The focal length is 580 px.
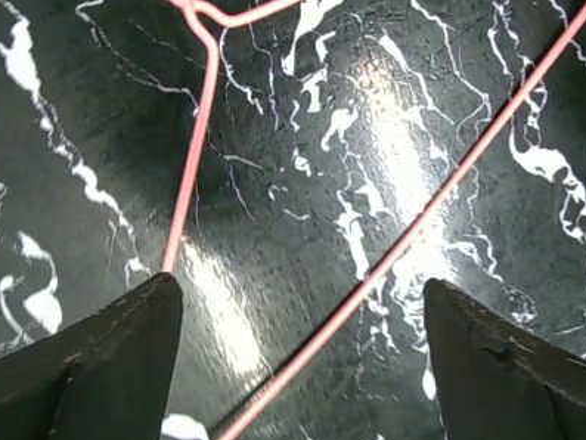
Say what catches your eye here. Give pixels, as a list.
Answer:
- pink wire hanger (201, 11)

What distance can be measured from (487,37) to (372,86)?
0.058 metres

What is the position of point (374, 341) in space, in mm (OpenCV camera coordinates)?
(41, 61, 287)

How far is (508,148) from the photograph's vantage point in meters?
0.273

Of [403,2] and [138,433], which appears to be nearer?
[138,433]

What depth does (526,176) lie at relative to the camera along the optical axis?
277mm

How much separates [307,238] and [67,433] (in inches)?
7.76

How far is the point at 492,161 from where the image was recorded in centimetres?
27.3

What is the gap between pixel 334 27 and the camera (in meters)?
0.250

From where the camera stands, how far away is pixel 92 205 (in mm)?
255

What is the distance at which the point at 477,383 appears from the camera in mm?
100

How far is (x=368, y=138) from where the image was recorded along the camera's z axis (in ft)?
0.864

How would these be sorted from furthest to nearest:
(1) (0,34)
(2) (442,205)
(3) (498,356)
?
(2) (442,205) → (1) (0,34) → (3) (498,356)

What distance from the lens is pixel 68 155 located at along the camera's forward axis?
0.818 ft

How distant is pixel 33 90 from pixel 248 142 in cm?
9.2

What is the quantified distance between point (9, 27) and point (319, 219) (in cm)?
15.3

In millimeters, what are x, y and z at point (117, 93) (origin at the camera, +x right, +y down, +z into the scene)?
(-74, -54, 246)

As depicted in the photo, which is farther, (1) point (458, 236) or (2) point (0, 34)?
(1) point (458, 236)
